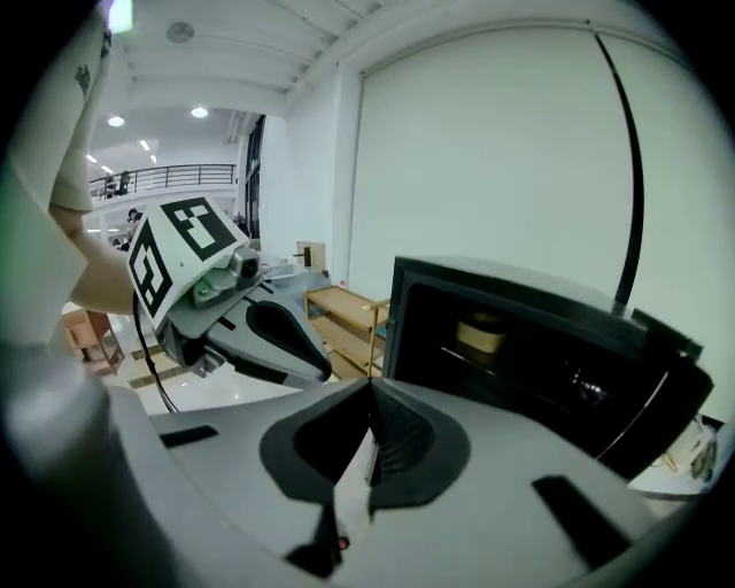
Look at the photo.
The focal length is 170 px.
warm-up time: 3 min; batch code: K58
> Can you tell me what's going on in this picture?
A fisheye view over a grey and black gripper shows a second, similar gripper with black-and-white square markers beside an open dark oven-like appliance in a bright white indoor space.
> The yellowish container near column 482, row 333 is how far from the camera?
0.322 metres
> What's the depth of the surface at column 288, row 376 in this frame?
0.123 metres
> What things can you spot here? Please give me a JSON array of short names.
["grey and black gripper", "second gripper with square markers", "open dark oven-like appliance", "yellowish container", "wooden shelf cart", "black cable", "person's arm", "balcony railing", "ceiling lights"]
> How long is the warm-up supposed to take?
3 minutes
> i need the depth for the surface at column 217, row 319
0.105 metres
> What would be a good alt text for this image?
Two grippers near an open microwave-like appliance in a white room.
